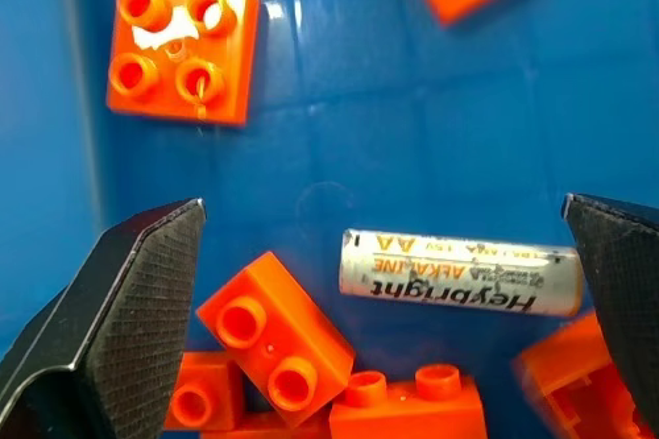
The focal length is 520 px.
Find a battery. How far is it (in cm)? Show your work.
Location: (460, 272)
Endpoints: (459, 306), (464, 240)
Size in pixels = √((464 − 459)² + (306 − 240)²) = 66 px
Actual size ≈ 1.4 cm
Depth = focal length × actual size ÷ size in pixels = 520 × 1.4 ÷ 66 = 11.0 cm
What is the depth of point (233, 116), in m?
0.116
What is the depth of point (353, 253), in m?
0.109
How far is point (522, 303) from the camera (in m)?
0.107
